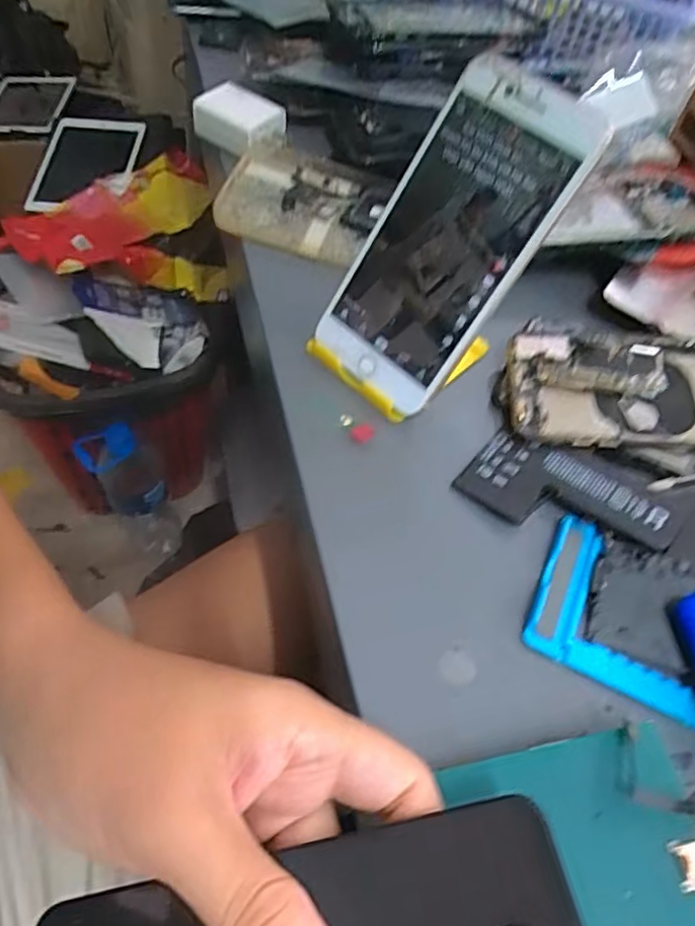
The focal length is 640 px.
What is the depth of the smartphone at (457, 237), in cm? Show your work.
Edges: (553, 85), (350, 385)
Real span parallel to the image plane ≈ 17.3 cm
Span in pixels = √((553 - 350)² + (385 - 85)²) = 362 px
Depth = focal length · real span / span in pixels = 640 · 17.3 / 362 = 30.6 cm
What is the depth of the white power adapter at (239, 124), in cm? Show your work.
Edges: (196, 97), (281, 139)
Real span parallel to the image plane ≈ 6.5 cm
Span in pixels = √((281 - 196)² + (139 - 97)²) = 95 px
Depth = focal length · real span / span in pixels = 640 · 6.5 / 95 = 43.8 cm
